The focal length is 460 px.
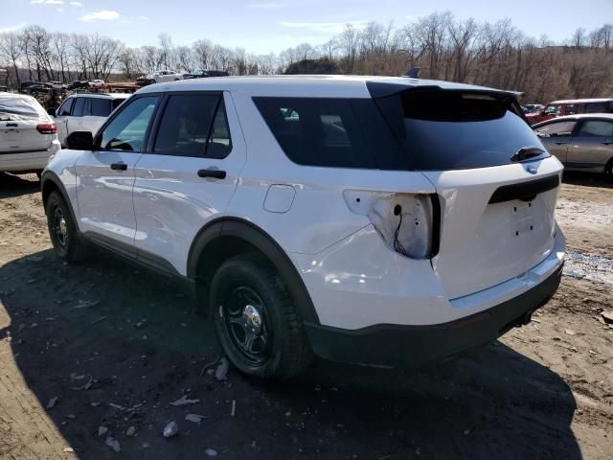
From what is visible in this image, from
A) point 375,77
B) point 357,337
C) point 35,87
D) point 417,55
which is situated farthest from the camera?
point 417,55

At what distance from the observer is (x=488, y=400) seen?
278 cm

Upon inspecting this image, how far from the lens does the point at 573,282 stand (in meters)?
4.53

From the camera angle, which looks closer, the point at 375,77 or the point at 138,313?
the point at 375,77

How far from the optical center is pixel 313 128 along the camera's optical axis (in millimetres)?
2498

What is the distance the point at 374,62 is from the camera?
74750 mm

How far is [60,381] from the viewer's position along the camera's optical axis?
297 cm

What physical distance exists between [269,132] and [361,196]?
0.78 metres

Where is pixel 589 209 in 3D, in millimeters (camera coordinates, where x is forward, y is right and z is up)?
(7656, 4664, 339)

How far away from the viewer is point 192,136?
319 centimetres

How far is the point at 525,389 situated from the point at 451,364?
0.47m

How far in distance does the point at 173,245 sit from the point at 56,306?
1.58m

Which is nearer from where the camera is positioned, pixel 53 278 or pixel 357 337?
pixel 357 337

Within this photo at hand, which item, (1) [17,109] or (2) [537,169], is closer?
(2) [537,169]

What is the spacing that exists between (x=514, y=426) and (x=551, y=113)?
17.9 m

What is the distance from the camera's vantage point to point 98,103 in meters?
13.1

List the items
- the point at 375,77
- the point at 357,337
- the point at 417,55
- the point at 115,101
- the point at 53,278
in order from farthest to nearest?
the point at 417,55, the point at 115,101, the point at 53,278, the point at 375,77, the point at 357,337

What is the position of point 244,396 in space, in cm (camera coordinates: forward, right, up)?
(282, -37, -101)

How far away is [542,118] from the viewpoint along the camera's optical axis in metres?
17.8

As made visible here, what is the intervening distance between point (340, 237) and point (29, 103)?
9417 millimetres

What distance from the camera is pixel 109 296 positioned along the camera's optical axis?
4.23 meters

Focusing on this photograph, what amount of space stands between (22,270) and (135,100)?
93.9 inches

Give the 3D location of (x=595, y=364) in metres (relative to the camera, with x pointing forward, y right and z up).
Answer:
(3.18, 1.97, -0.92)
